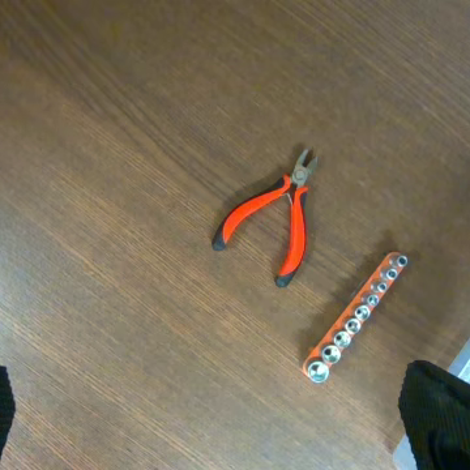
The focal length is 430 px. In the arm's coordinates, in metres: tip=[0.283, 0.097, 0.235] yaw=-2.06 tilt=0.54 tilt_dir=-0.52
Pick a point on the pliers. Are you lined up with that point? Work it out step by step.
Pliers: pixel (289, 187)
Going straight down, the gripper lands at: (203, 304)
Error right in the picture ≈ 0.068 m
Error up in the picture ≈ 0.094 m
Picture right, in the arm's axes = (cos(yaw), sin(yaw)) = (cos(-2.06), sin(-2.06)) = (-0.470, -0.883)
Picture up, in the arm's axes = (-sin(yaw), cos(yaw)) = (0.883, -0.470)
Move = error right * picture right + error up * picture up = 0.068 * (-0.470, -0.883) + 0.094 * (0.883, -0.470) = (0.051, -0.104) m
Target = tip + move = (0.283, 0.097) + (0.051, -0.104) = (0.334, -0.007) m
Distance to move = sqrt(0.051^2 + (-0.104)^2) = 0.116 m
Lined up (within 0.02 m)? 0.116 >= 0.02, so no
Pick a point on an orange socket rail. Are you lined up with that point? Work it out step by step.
Orange socket rail: pixel (327, 354)
Going straight down, the gripper lands at: (203, 304)
Error right in the picture ≈ 0.096 m
Error up in the picture ≈ -0.037 m
Picture right, in the arm's axes = (cos(yaw), sin(yaw)) = (cos(-2.06), sin(-2.06)) = (-0.470, -0.883)
Picture up, in the arm's axes = (-sin(yaw), cos(yaw)) = (0.883, -0.470)
Move = error right * picture right + error up * picture up = 0.096 * (-0.470, -0.883) + (-0.037) * (0.883, -0.470) = (-0.078, -0.067) m
Target = tip + move = (0.283, 0.097) + (-0.078, -0.067) = (0.205, 0.030) m
Distance to move = sqrt((-0.078)^2 + (-0.067)^2) = 0.103 m
Lined up (within 0.02 m)? 0.103 >= 0.02, so no
